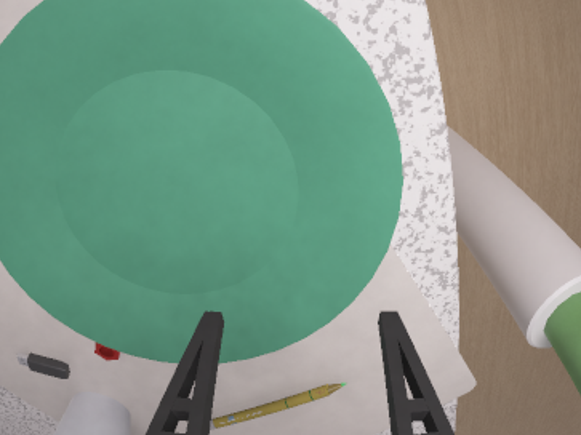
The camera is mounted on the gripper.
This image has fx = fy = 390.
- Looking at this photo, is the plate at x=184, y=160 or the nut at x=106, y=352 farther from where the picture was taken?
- The nut.
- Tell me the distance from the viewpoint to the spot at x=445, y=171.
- 20.8cm.
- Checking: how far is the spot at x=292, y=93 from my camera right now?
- 17.0cm.
